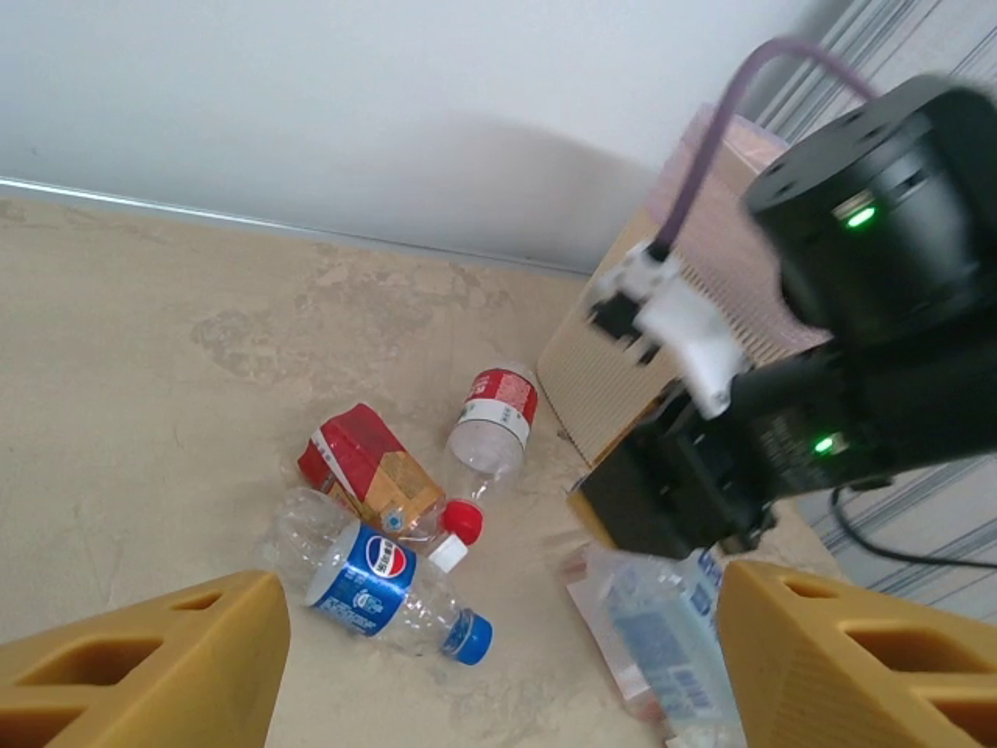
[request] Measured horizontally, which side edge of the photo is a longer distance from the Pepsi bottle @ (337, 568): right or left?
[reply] right
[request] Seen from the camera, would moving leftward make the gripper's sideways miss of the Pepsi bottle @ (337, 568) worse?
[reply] no
